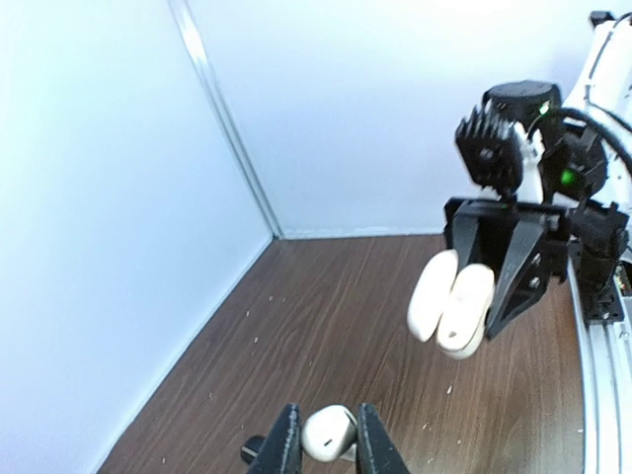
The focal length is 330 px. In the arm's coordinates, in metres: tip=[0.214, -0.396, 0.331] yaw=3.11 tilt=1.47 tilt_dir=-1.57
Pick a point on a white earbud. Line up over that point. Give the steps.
White earbud: at (330, 432)
Going straight down, the gripper lands at: (328, 419)
Error right in the picture ≈ 0.002 m
Error up in the picture ≈ -0.008 m
Picture right, in the arm's axes = (cos(yaw), sin(yaw)) = (cos(3.11), sin(3.11)) = (-1.000, 0.032)
Picture up, in the arm's axes = (-sin(yaw), cos(yaw)) = (-0.032, -1.000)
Move = error right × picture right + error up × picture up = 0.002 × (-1.000, 0.032) + (-0.008) × (-0.032, -1.000) = (-0.002, 0.008) m
Goal = tip + move = (0.214, -0.396) + (-0.002, 0.008) = (0.212, -0.388) m
Length of the move = √((-0.002)² + 0.008²) = 0.008 m
Lined up to begin with (within 0.02 m)? 0.008 < 0.02, so yes
